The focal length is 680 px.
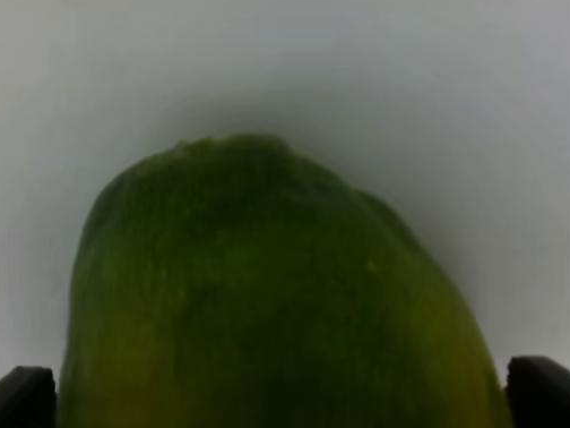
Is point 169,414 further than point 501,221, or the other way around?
point 501,221

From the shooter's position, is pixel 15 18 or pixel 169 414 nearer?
pixel 169 414

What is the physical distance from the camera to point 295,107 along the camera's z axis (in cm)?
11.3

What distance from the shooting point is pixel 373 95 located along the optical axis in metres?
0.11

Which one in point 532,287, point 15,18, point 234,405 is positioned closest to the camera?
point 234,405

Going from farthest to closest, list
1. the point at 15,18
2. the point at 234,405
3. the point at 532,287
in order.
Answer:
the point at 532,287 > the point at 15,18 > the point at 234,405

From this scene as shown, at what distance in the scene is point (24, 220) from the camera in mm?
113

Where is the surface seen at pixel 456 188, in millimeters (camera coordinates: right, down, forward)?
(30, -4, 120)

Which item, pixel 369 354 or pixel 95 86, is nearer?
pixel 369 354

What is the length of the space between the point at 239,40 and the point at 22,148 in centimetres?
3.9

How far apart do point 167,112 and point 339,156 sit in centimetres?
3.0

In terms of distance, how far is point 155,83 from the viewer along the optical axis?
4.29 inches

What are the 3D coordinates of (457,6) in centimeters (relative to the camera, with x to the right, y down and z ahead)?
(2.7, -3.3, 11.0)

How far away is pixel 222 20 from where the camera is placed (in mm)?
107

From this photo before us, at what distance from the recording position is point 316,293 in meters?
0.09

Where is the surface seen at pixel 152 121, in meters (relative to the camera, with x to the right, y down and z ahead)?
(-0.022, -0.015, 0.111)

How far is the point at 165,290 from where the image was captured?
0.09 m

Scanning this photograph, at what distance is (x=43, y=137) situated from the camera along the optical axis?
4.30 inches

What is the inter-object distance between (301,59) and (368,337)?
4.7 centimetres

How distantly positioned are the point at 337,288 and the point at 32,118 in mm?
56

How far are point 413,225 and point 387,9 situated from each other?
3.7cm

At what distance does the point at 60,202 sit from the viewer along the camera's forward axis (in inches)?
4.45

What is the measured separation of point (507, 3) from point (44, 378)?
0.10 m
